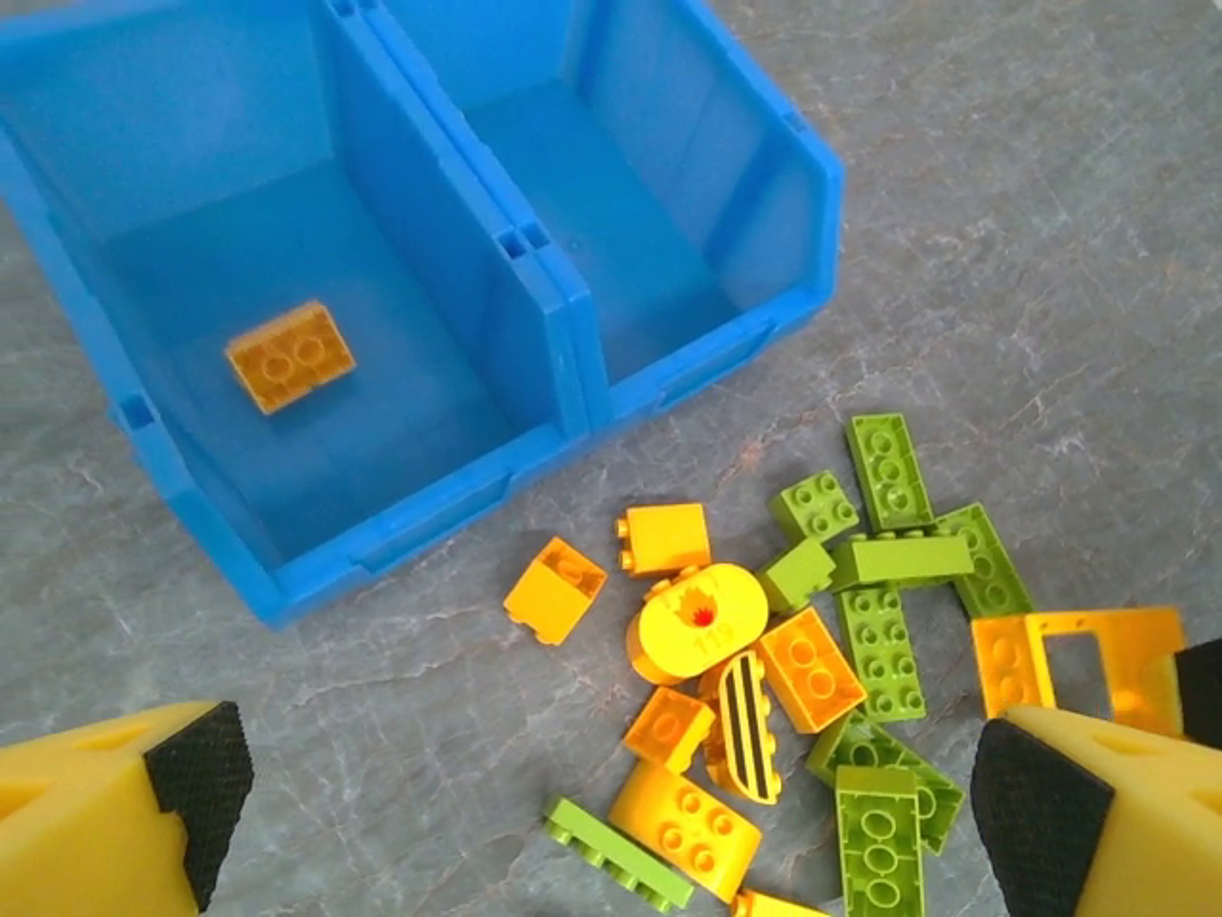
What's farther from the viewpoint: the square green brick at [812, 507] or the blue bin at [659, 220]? The blue bin.
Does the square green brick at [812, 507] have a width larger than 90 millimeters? No.
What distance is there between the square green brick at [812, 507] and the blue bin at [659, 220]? 19.2 centimeters.
